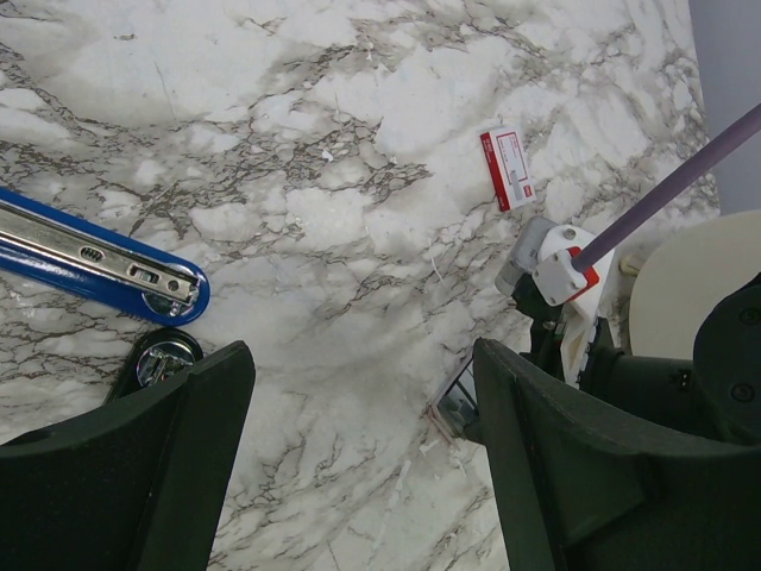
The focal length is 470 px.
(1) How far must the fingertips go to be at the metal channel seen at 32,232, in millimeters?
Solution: ~160 millimeters
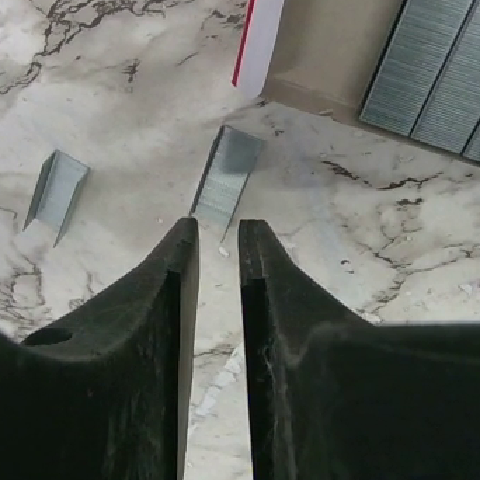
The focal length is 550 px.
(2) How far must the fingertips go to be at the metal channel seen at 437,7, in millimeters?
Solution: ~77 millimeters
